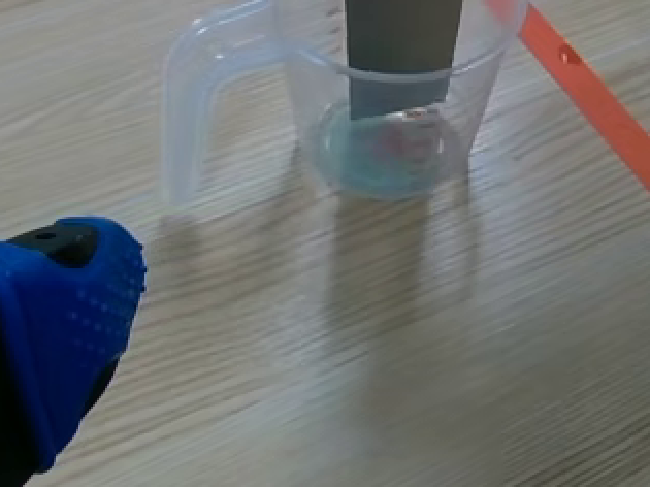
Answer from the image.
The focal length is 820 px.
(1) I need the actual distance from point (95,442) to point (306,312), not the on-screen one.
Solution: approx 0.087 m
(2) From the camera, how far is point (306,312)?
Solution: About 0.312 m.
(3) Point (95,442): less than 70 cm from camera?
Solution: yep
